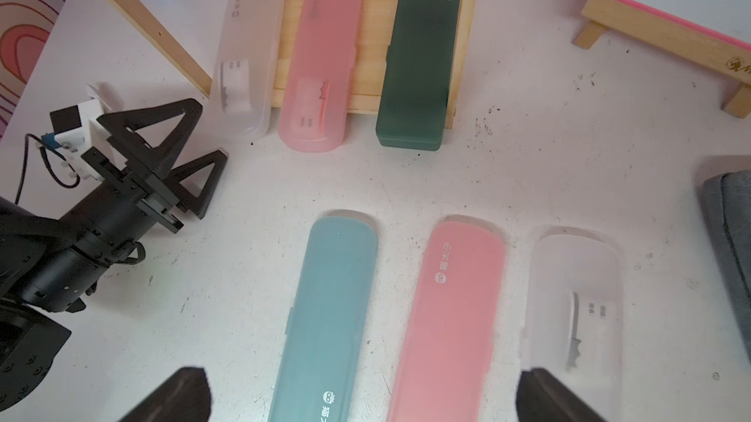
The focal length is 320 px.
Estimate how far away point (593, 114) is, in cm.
35.4
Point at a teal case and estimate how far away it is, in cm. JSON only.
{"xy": [308, 417], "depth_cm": 30.2}
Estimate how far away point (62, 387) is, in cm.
36.4
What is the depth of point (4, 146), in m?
0.479
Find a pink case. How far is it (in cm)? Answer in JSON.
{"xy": [446, 357], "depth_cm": 29.8}
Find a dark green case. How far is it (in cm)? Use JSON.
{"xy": [420, 53], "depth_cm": 35.1}
